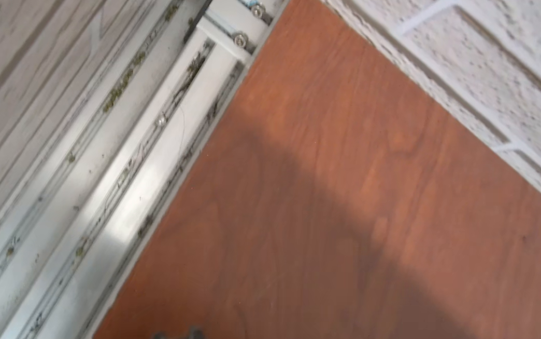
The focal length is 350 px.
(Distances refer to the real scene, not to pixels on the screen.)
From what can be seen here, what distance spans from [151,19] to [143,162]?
4.19 inches

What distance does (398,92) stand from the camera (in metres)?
0.330

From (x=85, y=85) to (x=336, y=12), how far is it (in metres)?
0.210

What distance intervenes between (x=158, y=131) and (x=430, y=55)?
220 mm

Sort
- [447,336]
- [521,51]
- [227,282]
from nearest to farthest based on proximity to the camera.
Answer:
[227,282] → [521,51] → [447,336]

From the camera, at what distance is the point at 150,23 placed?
253 mm

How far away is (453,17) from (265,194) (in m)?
0.174

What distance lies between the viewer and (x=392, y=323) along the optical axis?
302mm

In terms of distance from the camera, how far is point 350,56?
30.8cm

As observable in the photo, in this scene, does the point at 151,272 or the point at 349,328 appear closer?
the point at 151,272

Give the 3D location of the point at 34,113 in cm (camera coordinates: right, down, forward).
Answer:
(-11.7, -2.5, 15.0)

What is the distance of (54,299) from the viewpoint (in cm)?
20.2

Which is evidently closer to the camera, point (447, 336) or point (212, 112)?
point (212, 112)

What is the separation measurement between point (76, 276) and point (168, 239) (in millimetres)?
65

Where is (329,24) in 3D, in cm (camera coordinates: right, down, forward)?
(4.5, -11.1, 30.1)

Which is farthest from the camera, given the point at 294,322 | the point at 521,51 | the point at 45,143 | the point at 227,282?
the point at 521,51

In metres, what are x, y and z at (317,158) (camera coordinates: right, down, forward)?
(0.032, -0.008, 0.283)

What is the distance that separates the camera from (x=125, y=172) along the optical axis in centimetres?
23.1

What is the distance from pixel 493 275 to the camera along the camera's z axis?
1.184ft

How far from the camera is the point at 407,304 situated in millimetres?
311

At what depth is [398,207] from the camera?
0.317m

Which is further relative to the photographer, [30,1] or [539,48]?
[539,48]
